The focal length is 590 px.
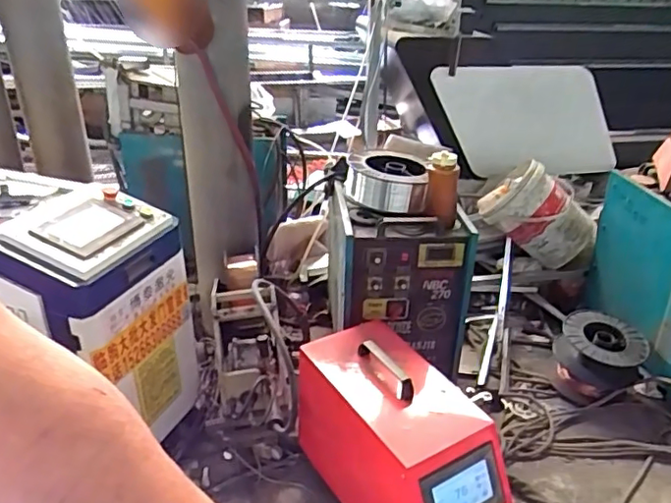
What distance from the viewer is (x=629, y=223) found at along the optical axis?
1942mm

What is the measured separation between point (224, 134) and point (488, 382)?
1145 millimetres

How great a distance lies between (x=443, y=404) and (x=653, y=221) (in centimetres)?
99.3

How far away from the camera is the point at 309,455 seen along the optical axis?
1.551 metres

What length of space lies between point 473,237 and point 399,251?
21.1cm

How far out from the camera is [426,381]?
1.436 metres

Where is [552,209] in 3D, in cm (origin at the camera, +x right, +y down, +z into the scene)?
(79.4, -15.3, 212.9)

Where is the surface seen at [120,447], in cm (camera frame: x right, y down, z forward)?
(-8.3, 7.5, 23.0)

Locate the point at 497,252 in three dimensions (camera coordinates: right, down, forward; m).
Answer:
(0.686, 0.006, 2.474)

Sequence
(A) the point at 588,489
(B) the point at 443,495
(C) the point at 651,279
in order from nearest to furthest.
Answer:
(B) the point at 443,495
(A) the point at 588,489
(C) the point at 651,279

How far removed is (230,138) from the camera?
5.672 feet

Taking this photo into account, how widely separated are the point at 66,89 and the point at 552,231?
1.881 meters

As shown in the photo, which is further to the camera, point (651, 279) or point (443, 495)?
point (651, 279)

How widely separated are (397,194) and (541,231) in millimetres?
832

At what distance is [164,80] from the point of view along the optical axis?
2.115 metres

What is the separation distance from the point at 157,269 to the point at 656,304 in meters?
1.463

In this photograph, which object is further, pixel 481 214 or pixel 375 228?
pixel 481 214

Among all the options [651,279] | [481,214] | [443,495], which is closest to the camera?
[443,495]

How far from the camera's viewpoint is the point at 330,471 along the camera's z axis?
1.493 metres

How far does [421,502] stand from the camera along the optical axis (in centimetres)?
124.2

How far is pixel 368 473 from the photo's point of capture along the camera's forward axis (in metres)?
1.383

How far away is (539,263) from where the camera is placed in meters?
2.286

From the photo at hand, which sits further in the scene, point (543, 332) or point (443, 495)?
point (543, 332)
